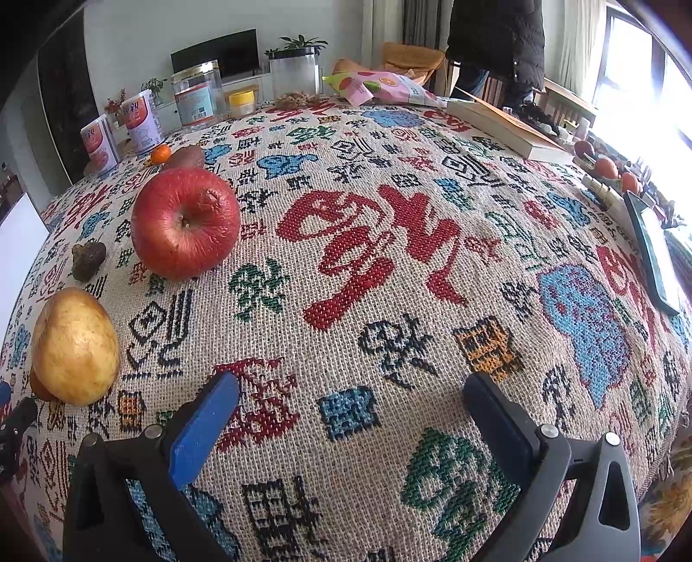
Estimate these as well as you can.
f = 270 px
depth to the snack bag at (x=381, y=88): 13.3 in
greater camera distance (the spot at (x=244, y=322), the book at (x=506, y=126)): The book at (x=506, y=126)
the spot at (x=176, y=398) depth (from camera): 4.0 in
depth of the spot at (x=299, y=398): 4.2 in
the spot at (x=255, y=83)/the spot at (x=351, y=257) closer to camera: The spot at (x=351, y=257)
